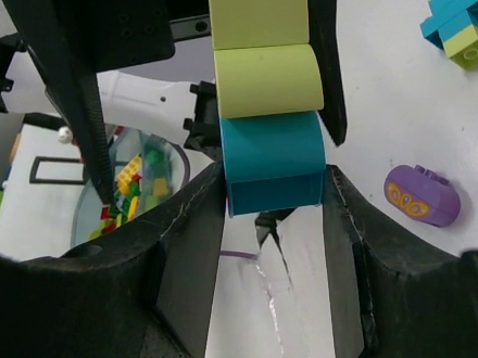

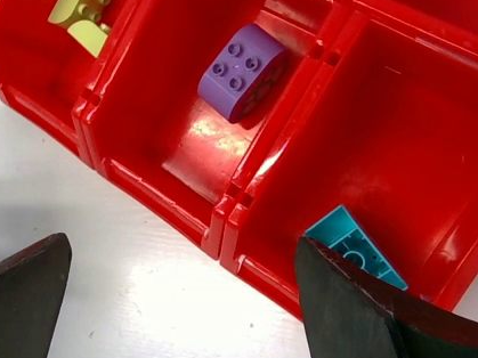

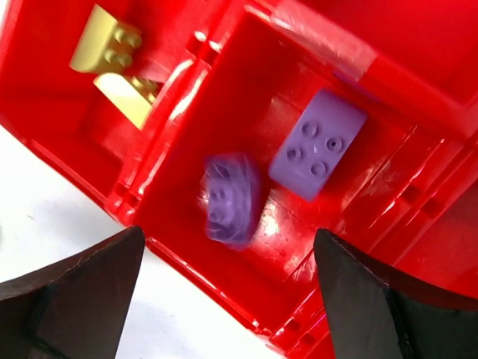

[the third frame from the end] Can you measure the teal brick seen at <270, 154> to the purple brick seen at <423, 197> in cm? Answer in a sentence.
The distance is about 26.7 cm.
